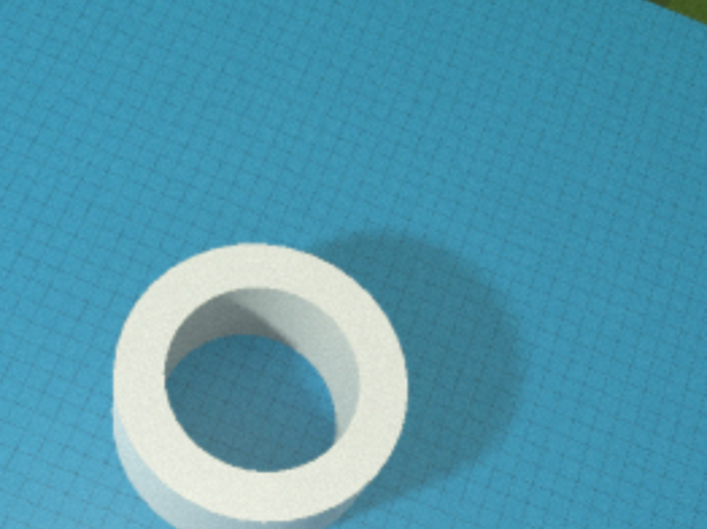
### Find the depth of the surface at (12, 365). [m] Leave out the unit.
0.466

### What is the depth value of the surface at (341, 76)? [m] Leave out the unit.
0.564

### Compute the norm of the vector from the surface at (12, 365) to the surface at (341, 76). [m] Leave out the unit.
0.212

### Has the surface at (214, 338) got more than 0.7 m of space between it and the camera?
No.

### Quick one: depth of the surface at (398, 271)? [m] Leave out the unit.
0.523

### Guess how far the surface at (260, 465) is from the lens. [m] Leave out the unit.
0.469

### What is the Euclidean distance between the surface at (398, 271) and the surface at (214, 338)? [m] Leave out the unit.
0.091

